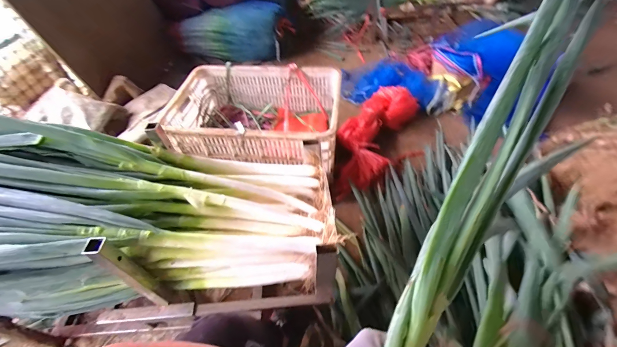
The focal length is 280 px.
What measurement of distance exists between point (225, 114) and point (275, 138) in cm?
40.7

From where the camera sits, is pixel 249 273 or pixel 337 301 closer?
pixel 249 273

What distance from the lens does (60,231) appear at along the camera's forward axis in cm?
45.7

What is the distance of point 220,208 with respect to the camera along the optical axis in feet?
1.865

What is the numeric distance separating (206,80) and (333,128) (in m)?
0.552

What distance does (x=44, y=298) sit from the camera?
1.728 feet

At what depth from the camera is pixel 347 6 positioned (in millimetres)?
1614

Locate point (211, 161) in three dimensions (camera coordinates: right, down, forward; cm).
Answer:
(-22.3, -2.6, 65.3)

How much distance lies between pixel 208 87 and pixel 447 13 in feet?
5.284

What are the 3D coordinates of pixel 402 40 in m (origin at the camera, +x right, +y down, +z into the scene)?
(0.544, -0.776, 1.656)

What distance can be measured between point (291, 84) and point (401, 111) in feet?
1.511

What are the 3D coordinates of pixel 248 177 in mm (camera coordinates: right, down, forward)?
(-135, 9, 644)

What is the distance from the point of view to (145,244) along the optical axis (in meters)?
0.479

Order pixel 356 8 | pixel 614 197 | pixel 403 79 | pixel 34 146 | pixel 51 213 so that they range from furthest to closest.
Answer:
pixel 356 8
pixel 403 79
pixel 614 197
pixel 34 146
pixel 51 213

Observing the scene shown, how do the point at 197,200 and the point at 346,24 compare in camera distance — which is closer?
the point at 197,200

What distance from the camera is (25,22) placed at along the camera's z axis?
3.366 ft

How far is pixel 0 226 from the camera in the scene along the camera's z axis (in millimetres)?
449

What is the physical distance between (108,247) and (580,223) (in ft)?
3.138

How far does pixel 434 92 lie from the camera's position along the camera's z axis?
1.207 m

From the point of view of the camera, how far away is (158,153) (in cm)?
62.4

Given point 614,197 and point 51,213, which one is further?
point 614,197

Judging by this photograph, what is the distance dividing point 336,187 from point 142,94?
0.909m

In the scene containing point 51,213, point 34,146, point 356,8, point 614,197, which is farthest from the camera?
point 356,8
